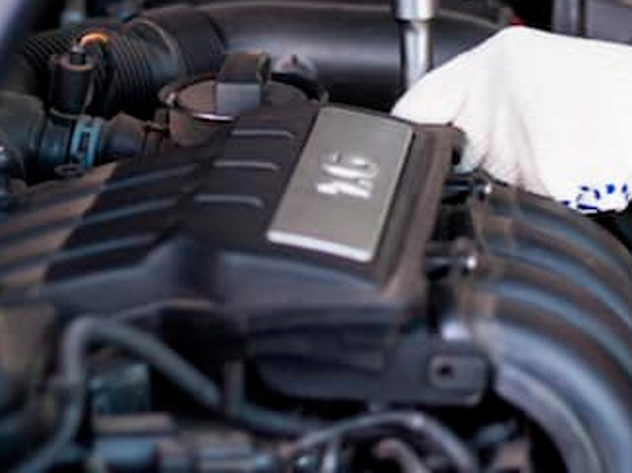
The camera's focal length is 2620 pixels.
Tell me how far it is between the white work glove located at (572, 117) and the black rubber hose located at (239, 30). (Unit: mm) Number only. 287
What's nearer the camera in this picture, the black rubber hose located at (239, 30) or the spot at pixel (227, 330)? spot at pixel (227, 330)
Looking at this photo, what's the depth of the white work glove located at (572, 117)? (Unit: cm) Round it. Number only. 152
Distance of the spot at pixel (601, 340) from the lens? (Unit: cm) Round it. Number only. 135
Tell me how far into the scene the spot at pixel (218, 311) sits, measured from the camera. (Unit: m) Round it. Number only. 1.30
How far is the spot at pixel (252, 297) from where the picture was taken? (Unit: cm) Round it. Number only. 130
